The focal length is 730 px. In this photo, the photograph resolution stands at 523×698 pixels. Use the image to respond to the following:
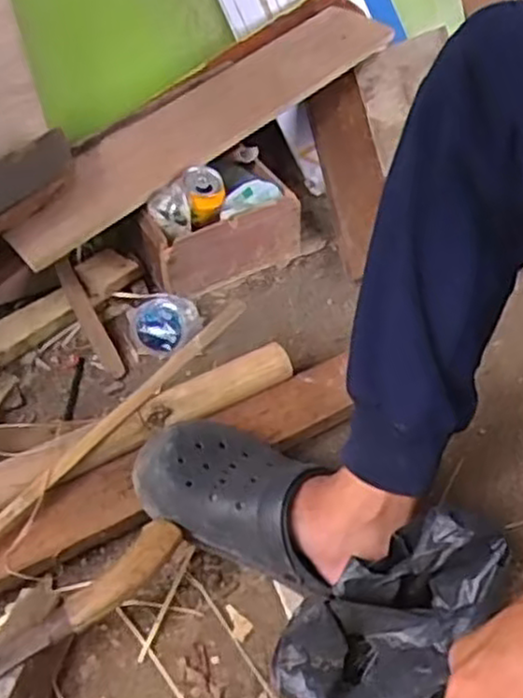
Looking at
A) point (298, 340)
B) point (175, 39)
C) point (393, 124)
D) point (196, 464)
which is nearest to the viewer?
point (196, 464)

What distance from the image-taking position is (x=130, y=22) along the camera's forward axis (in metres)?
1.089

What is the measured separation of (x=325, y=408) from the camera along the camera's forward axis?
80.2cm

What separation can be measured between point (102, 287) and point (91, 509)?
0.325m

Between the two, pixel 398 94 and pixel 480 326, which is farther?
pixel 398 94

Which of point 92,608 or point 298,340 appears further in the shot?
point 298,340

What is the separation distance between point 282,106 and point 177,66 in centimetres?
36.2

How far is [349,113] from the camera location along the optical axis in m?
1.065

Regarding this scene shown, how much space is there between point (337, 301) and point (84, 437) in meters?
0.400

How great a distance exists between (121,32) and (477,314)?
0.792 meters

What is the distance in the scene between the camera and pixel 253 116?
0.982 metres

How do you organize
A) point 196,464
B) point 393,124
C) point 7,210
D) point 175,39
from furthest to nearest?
1. point 175,39
2. point 393,124
3. point 7,210
4. point 196,464

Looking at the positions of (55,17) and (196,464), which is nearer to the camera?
(196,464)

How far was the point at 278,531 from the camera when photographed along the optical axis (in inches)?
25.86

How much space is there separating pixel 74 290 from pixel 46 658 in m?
0.448

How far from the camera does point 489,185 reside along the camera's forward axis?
1.785 ft

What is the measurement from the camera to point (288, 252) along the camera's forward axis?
3.306 ft

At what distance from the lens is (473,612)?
61.0cm

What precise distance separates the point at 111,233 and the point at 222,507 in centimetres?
41.9

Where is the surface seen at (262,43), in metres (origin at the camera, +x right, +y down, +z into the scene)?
(0.002, -0.444, 1.058)

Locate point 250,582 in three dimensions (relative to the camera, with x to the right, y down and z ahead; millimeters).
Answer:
(-10, 233, 738)

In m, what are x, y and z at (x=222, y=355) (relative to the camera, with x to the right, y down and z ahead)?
(-0.048, 0.008, 0.920)

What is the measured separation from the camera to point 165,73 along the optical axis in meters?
1.280
